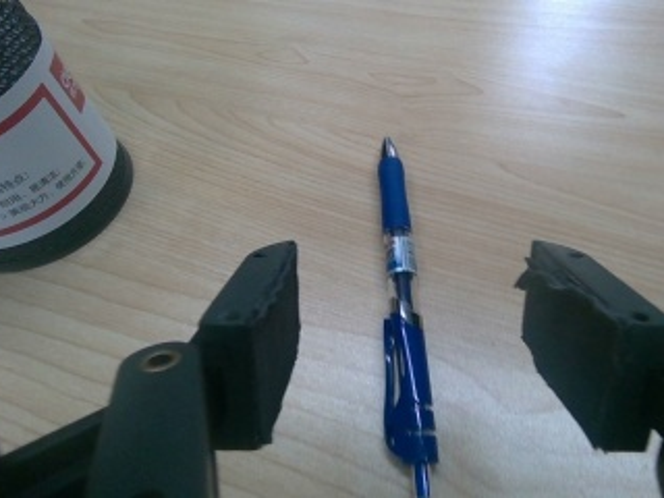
point (x=521, y=453) depth (from camera) (centimeters): 13.9
nearest pick (point (x=318, y=67), point (x=440, y=451)): point (x=440, y=451)
deeper object, point (x=658, y=360) vs point (x=303, y=96): point (x=303, y=96)
Distance (point (x=303, y=96), point (x=476, y=38)) (centimeters): 10.9
camera range to point (x=476, y=38) (centimeters): 25.7
point (x=420, y=40) camera depth (centimeters): 26.1
